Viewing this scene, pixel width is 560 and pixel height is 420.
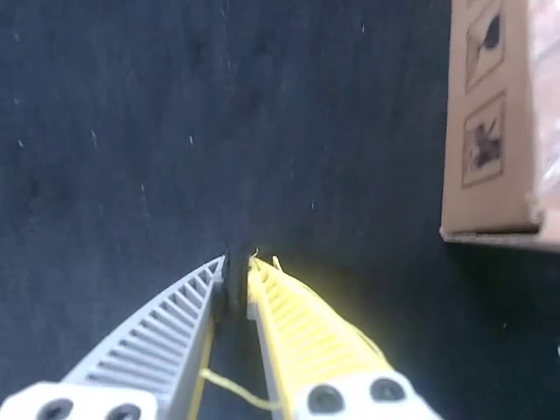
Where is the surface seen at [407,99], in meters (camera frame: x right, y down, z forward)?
(0.051, -0.039, 0.147)

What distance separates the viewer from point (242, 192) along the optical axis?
0.470 ft

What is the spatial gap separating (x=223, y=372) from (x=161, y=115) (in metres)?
0.093

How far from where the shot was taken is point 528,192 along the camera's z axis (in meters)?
0.090

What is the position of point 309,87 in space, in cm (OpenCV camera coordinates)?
(1.5, -4.4, 14.8)

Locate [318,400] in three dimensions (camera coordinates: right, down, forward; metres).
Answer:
(0.009, 0.036, 0.075)

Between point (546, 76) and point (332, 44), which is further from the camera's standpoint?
point (332, 44)

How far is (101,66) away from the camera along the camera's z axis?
0.488 feet

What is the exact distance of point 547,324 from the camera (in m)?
0.136

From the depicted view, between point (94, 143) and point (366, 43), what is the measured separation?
107 millimetres

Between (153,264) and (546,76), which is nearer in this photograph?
(546,76)

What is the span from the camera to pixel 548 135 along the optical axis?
89 millimetres

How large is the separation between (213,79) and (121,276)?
0.079 m

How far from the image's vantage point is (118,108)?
0.147 metres

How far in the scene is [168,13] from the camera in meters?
0.151

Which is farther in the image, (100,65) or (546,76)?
(100,65)

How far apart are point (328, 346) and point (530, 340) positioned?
3.57 inches

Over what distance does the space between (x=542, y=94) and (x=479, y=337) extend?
84 mm

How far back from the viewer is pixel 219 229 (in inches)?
5.58

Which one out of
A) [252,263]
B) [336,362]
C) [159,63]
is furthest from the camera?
[159,63]

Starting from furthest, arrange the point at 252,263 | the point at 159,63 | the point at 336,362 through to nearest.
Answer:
the point at 159,63, the point at 252,263, the point at 336,362

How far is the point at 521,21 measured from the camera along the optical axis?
9.8 cm

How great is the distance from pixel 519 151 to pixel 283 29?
0.309 ft
